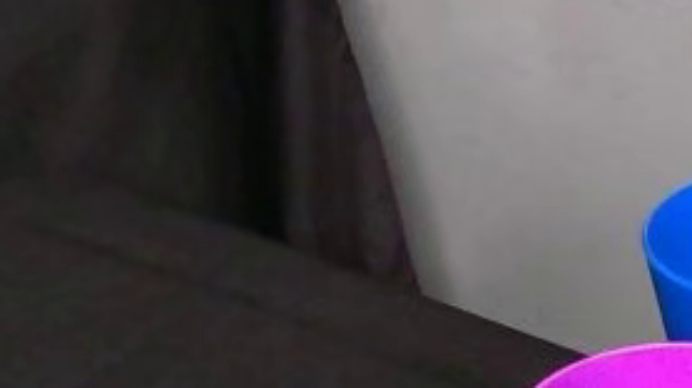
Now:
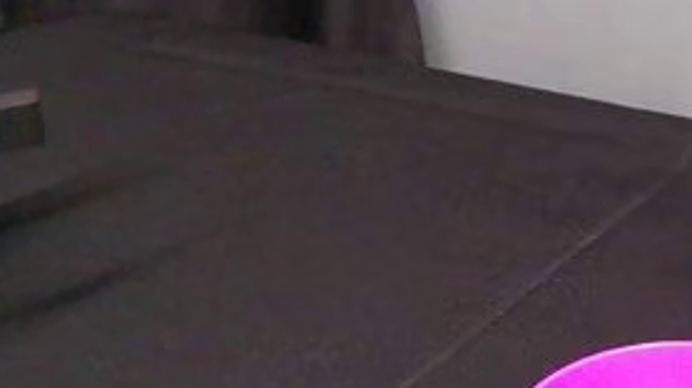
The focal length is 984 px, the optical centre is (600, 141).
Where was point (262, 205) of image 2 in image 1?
out of view
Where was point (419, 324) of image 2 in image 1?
out of view
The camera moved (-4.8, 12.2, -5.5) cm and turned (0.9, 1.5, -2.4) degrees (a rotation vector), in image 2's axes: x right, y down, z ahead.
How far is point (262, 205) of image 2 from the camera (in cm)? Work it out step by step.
In image 1: out of view, so can't triangulate
Depth by eye ≈ 45.0 cm
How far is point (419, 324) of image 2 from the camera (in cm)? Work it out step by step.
In image 1: out of view, so can't triangulate
Depth by eye ≈ 35.0 cm
